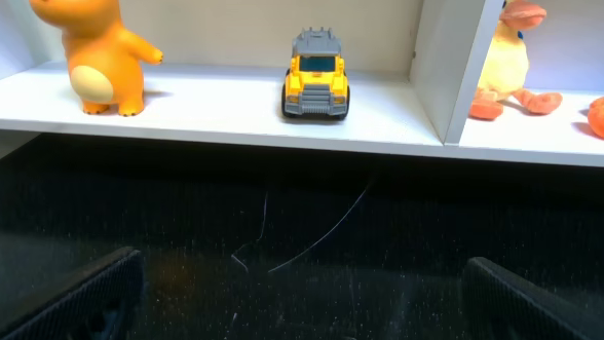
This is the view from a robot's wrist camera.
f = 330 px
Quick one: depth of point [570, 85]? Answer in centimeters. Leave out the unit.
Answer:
40.6
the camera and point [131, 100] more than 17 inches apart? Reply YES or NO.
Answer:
NO.
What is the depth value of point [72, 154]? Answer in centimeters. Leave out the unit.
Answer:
43.2
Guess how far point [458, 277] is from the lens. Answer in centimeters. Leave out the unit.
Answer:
28.6
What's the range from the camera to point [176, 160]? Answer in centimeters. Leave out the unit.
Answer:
42.6
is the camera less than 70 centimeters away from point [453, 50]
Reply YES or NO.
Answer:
YES.
